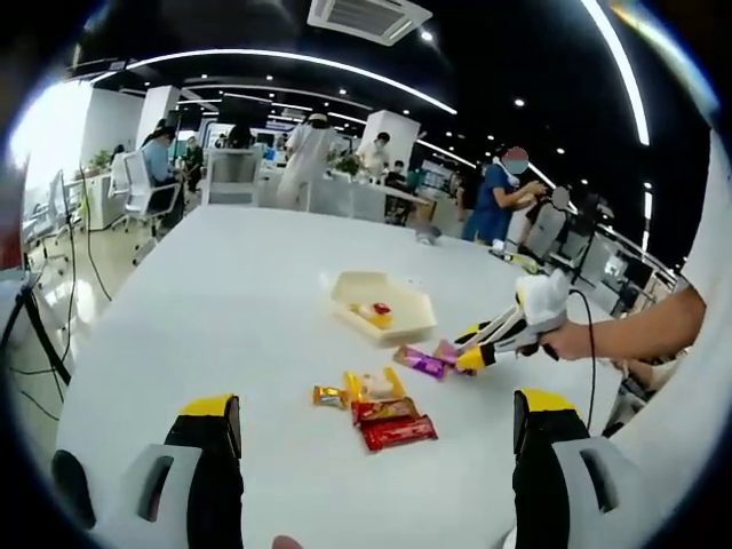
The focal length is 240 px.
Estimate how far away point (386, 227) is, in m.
1.129
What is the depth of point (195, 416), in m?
0.068
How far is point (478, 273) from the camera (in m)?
0.879
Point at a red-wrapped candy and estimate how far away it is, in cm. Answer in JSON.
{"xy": [382, 435], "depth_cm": 23.0}
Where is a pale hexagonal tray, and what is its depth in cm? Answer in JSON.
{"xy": [357, 286], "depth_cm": 51.7}
